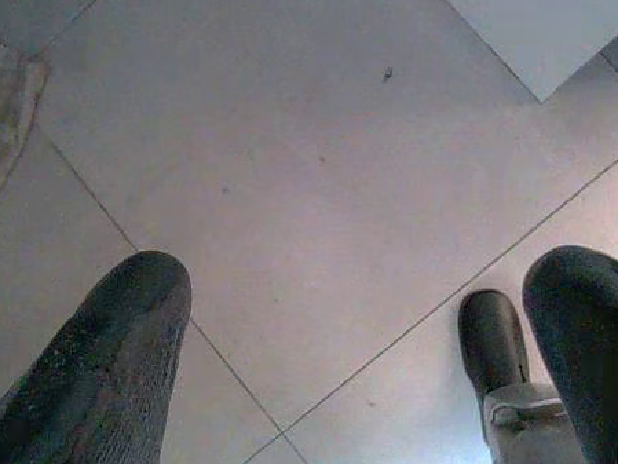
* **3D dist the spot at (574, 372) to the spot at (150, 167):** 66.7 centimeters.
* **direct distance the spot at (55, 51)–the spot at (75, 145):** 12.4 centimeters.
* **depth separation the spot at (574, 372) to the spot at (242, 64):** 59.6 centimeters.
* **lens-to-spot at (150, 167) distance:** 70.2 centimeters.
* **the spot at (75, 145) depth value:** 72.3 centimeters.
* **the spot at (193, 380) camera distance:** 68.0 centimeters.
